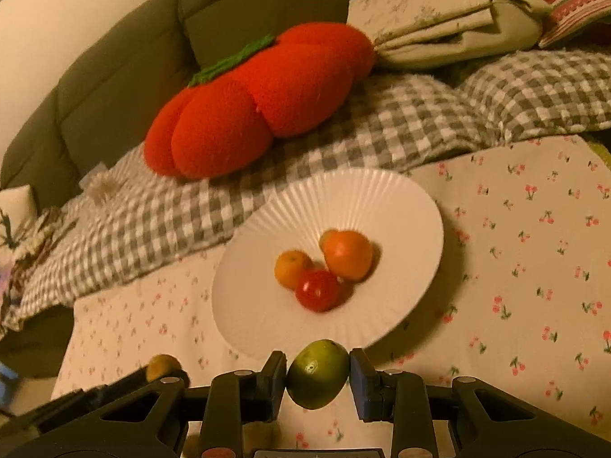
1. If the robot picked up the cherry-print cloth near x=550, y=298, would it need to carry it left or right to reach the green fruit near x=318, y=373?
left
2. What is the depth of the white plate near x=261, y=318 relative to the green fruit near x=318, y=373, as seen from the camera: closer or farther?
farther
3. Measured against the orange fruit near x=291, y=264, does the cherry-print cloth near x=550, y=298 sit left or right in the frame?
right
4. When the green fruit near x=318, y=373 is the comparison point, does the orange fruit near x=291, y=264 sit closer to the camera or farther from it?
farther
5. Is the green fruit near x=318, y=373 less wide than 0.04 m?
yes
